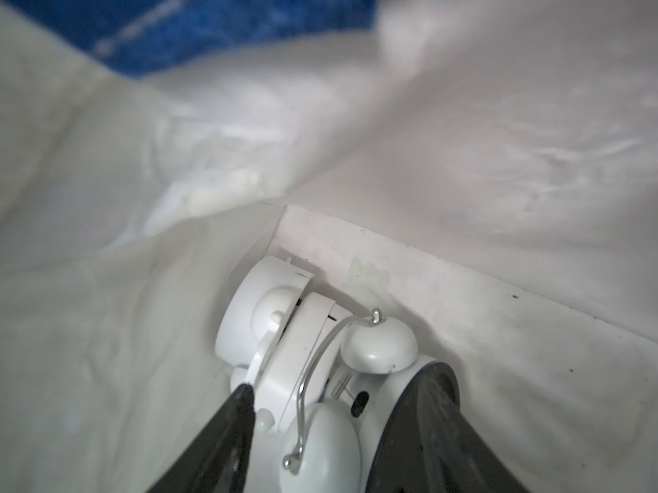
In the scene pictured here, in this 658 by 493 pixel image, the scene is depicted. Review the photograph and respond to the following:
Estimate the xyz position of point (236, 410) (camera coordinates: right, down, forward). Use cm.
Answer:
(-2.6, 4.3, 7.9)

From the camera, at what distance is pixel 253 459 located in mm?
202

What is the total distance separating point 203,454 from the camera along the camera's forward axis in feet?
0.211

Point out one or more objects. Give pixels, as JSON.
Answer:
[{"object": "canvas bag", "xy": [92, 213]}, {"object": "alarm clock", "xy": [306, 363]}]

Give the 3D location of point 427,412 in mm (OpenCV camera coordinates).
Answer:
(31, 48, 87)

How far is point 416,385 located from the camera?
0.147 metres

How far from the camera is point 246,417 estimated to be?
88 mm

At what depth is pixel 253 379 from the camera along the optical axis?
17.2 cm

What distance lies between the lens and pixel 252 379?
0.172m

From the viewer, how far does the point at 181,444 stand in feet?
0.755

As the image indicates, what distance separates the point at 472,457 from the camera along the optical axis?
0.065 m
